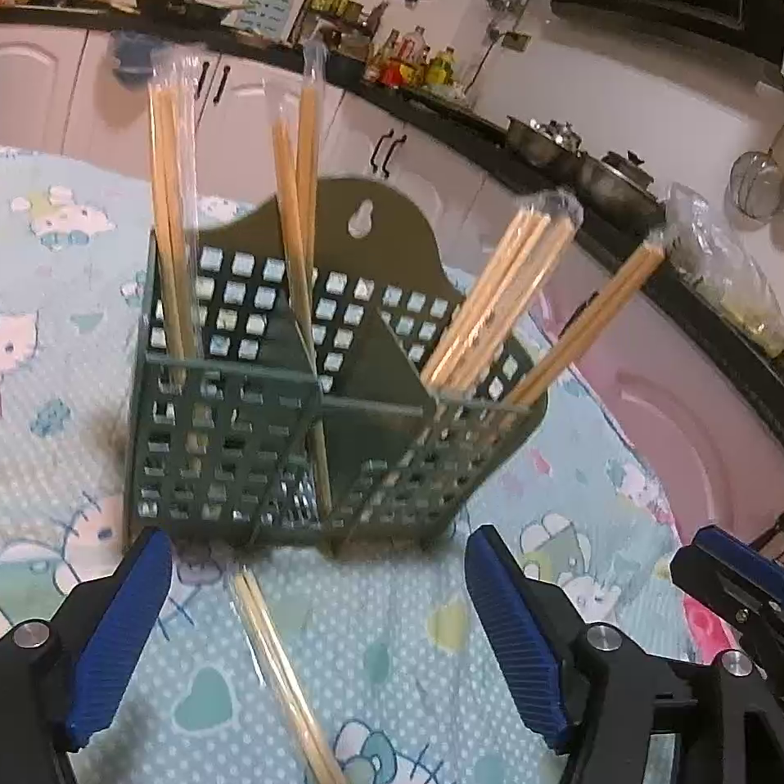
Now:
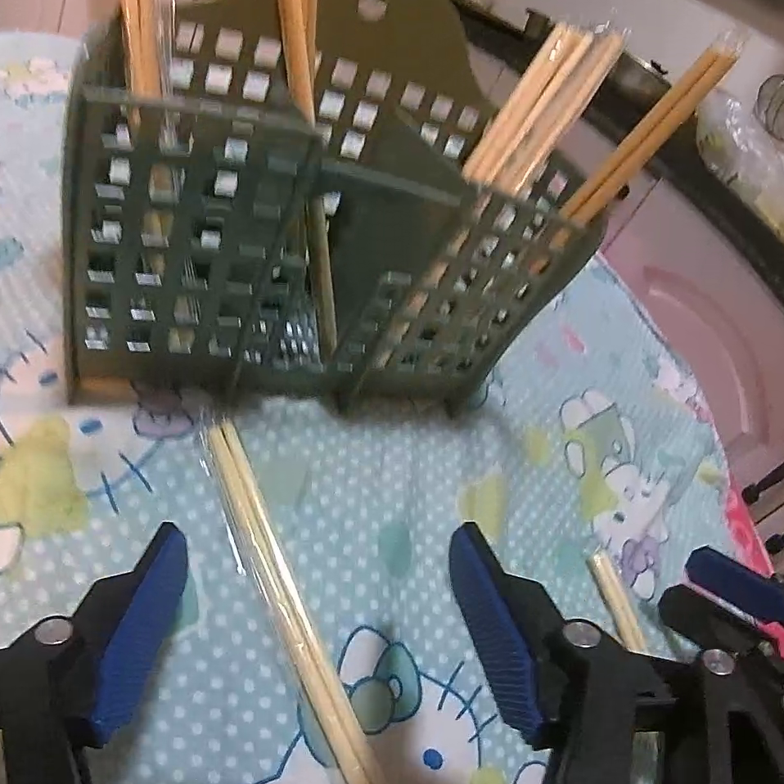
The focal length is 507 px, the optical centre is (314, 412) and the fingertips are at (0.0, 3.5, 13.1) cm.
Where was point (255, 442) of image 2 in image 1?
[268, 586]
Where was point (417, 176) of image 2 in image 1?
[389, 397]
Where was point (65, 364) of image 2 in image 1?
[121, 525]
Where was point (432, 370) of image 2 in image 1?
[407, 519]
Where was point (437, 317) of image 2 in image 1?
[409, 485]
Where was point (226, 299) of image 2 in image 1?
[247, 484]
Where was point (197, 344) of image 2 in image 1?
[224, 513]
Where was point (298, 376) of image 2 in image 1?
[301, 532]
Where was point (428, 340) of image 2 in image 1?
[403, 500]
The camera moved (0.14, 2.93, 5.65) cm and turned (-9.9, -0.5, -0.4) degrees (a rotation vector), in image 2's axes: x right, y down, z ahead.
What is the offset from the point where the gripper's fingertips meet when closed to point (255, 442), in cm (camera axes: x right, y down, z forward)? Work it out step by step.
Same point in image 1: (268, 586)
Lens distortion: too large to triangulate
Estimated depth ≈ 17.9 cm
Right of the camera = (x − centre x) × depth ÷ focal length = (255 − 314) × 17.9 ÷ 507 = -2.1 cm
Down from the camera = (y − centre y) × depth ÷ focal length = (442 − 412) × 17.9 ÷ 507 = 1.1 cm
From the fingertips = (right, down, depth) − fingertips = (-2.1, 1.1, 17.9) − (0.0, 3.5, 13.1) = (-2.1, -2.4, 4.8) cm
Is that point where the fingertips would close? no
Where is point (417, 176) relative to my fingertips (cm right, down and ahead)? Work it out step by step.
Same point in image 1: (389, 397)
Lens distortion: too large to triangulate
Estimated depth ≈ 15.6 cm
Right of the camera ≈ 3.5 cm
Down from the camera ≈ -8.0 cm
From the fingertips = (right, down, depth) − fingertips = (3.5, -8.0, 15.6) − (0.0, 3.5, 13.1) = (3.5, -11.5, 2.5) cm
Is that point where the fingertips would close? no
